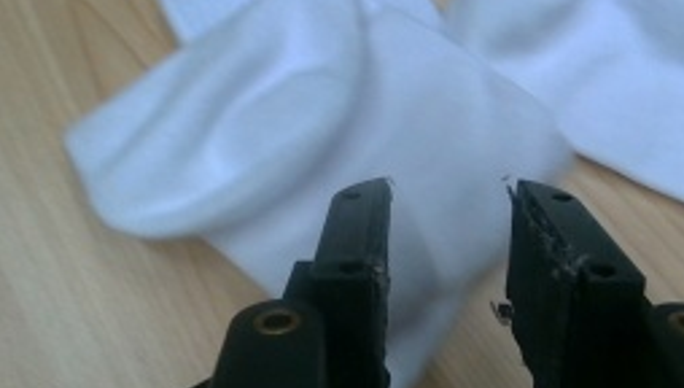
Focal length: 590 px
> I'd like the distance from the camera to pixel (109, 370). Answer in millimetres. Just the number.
136
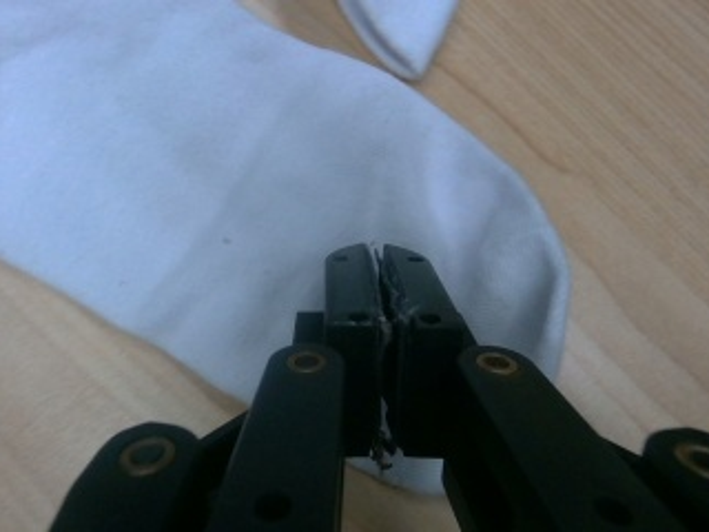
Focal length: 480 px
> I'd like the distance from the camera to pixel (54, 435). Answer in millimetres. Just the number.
95
